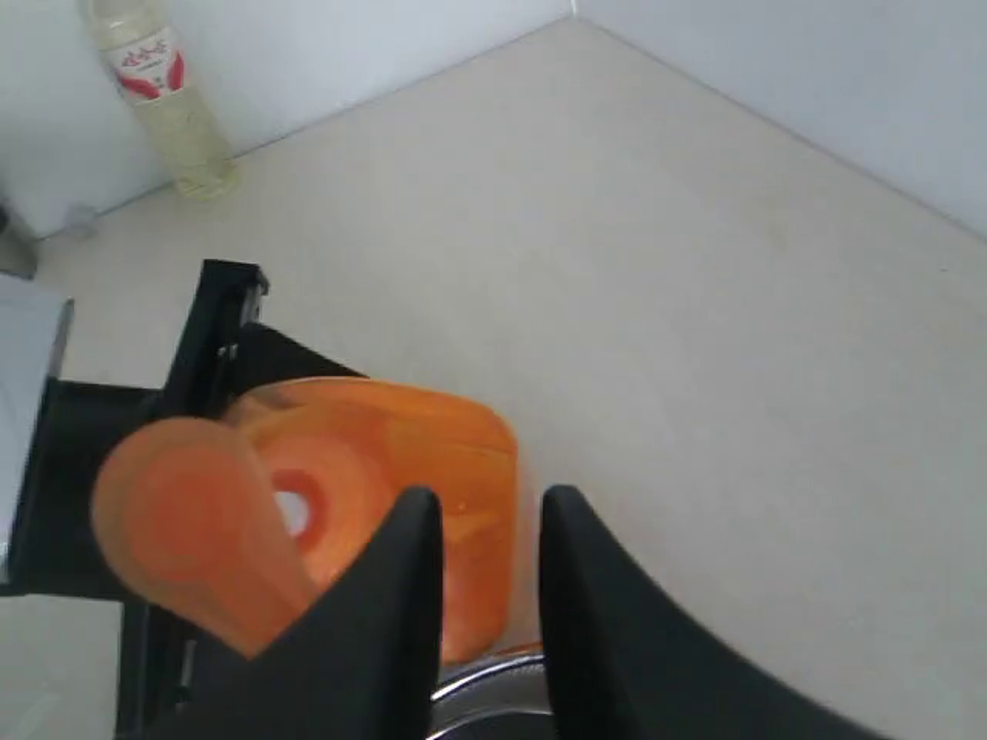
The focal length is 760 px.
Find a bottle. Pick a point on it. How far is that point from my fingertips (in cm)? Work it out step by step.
Where the fingertips would meet: pixel (487, 541), depth ≈ 12.0 cm
Bottle: pixel (131, 31), depth ≈ 58.5 cm
Forward = object depth − fingertip depth = 58.5 − 12.0 = 46.5 cm
Right of the fingertips ≈ -27.3 cm
Down from the fingertips ≈ -26.6 cm
Total distance = √(forward² + right² + down²) = √(46.5² + (-27.3)² + (-26.6)²) = 60.1 cm
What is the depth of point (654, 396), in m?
0.455
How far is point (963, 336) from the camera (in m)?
0.447
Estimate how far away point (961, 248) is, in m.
0.494
